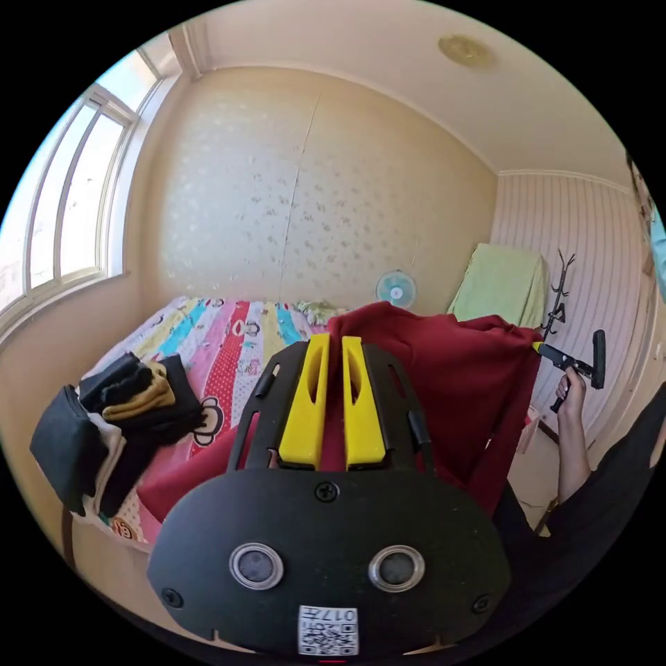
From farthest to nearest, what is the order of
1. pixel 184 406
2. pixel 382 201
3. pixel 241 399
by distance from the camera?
pixel 382 201, pixel 241 399, pixel 184 406

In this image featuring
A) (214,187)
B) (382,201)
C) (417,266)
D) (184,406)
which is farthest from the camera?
(417,266)

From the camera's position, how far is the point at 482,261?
1933 mm

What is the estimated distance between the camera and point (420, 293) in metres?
2.152

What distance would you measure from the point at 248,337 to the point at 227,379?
41.5 cm

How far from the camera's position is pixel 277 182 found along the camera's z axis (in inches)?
52.02

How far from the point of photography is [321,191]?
56.92 inches

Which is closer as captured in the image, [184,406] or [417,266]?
[184,406]

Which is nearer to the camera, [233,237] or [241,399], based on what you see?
[241,399]

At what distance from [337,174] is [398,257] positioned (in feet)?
3.352

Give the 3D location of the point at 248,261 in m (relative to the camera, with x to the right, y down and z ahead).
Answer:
(-0.787, -0.702, 1.566)

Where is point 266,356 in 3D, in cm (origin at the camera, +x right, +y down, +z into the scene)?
(-35.2, 8.1, 94.5)

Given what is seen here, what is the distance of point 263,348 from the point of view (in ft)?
3.331

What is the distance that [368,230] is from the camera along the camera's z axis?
169.9 cm

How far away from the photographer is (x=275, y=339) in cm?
113.8

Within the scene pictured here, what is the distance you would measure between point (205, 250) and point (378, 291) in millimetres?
1651

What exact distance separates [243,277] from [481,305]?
2.573 meters

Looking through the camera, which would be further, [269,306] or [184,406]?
[269,306]

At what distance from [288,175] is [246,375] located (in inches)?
65.72

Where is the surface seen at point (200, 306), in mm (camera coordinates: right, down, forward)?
(-1123, -273, 1386)

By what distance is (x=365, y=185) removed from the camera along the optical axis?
148.6 cm

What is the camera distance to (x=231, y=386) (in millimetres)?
702

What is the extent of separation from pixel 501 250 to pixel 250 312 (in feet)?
9.258
